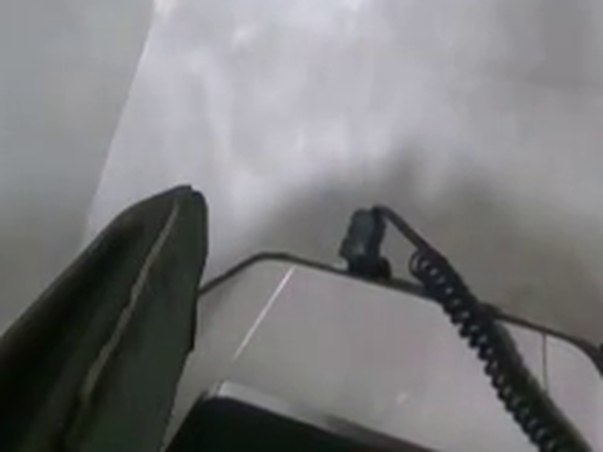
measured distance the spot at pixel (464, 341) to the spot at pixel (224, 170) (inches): 17.8
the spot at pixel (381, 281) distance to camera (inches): 24.0
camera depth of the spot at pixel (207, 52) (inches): 39.6
